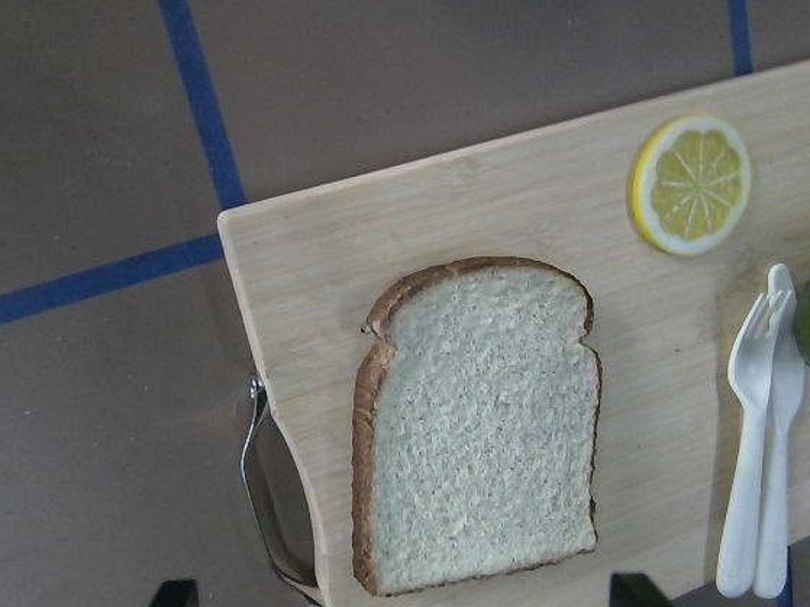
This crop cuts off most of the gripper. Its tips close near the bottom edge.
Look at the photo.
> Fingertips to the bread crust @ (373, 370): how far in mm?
Roughly 109mm.
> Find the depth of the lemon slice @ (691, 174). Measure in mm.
Roughly 286mm.
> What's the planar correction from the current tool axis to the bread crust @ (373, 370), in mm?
Left by 3mm; up by 41mm.
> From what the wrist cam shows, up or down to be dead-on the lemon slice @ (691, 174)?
Up.
